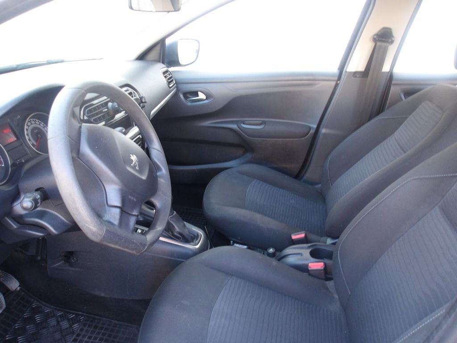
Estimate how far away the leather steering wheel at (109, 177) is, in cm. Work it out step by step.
Edges: (83, 81), (137, 254)
Actual span ≈ 39.2 cm
Span in the image = √((137 - 83)² + (254 - 81)²) = 181 px
Focal length ≈ 360 px
Depth = focal length × actual span / span in the image = 360 × 39.2 / 181 = 78.0 cm
